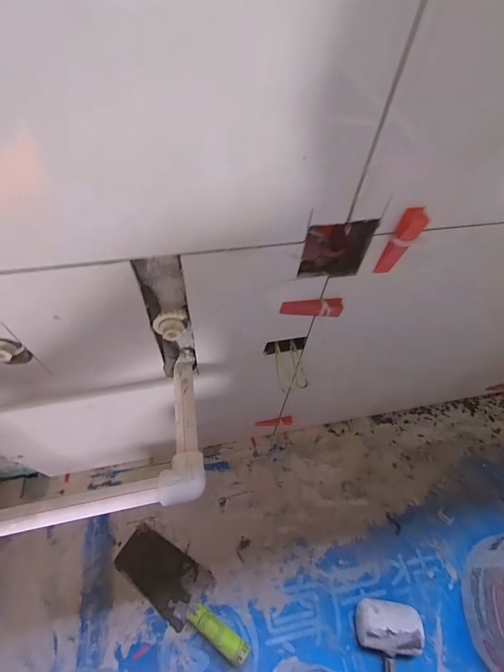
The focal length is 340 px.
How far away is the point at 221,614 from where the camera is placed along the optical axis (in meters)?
0.61

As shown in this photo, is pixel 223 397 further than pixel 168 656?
Yes

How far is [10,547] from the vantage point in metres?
0.65

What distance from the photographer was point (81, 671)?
1.829 feet

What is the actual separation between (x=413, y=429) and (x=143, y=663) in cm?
71.3

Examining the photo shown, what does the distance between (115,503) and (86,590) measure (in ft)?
1.36

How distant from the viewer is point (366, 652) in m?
0.59

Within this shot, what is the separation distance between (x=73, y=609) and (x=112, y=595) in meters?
0.07

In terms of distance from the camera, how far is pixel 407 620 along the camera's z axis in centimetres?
57.6

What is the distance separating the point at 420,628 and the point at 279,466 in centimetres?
35.6

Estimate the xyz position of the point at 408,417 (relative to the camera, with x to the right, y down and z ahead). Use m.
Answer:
(0.393, 0.204, 0.843)

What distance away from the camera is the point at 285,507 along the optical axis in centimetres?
71.3

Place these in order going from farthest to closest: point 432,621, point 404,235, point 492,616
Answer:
point 432,621 > point 492,616 > point 404,235

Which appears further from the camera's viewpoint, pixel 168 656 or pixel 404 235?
pixel 168 656

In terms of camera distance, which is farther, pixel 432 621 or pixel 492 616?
pixel 432 621

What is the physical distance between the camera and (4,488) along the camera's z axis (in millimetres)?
707

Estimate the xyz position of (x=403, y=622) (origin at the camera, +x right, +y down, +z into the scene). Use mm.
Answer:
(258, 488, 573)

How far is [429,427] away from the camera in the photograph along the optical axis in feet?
2.72

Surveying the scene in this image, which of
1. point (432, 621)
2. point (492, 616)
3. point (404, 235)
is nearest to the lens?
point (404, 235)

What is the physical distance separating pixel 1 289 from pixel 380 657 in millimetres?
803

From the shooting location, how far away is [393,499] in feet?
2.40

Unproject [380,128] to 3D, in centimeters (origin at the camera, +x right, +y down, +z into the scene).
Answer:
(9.2, -14.7, 23.9)

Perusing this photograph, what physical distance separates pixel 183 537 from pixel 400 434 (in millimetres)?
543
